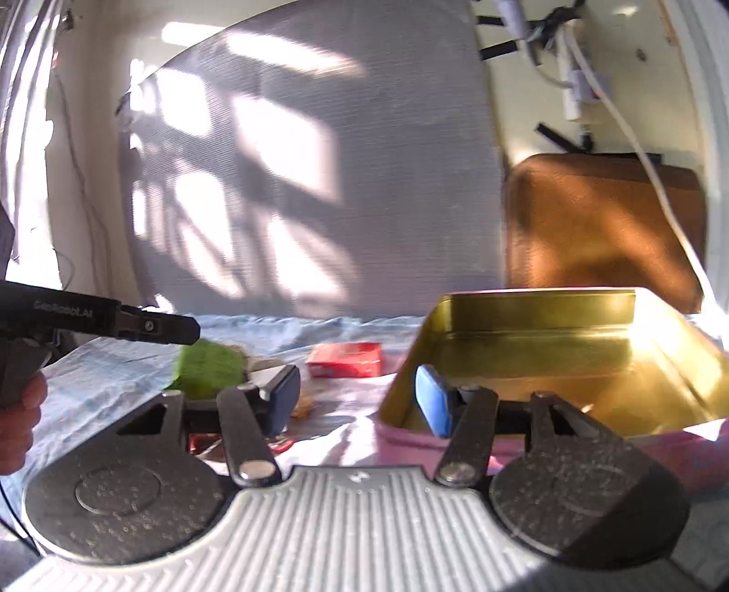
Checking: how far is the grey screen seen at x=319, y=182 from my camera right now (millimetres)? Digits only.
499
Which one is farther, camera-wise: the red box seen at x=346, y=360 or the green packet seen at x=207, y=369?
red box
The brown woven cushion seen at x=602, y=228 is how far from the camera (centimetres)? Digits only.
36.9
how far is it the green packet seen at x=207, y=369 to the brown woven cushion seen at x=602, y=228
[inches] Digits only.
20.6
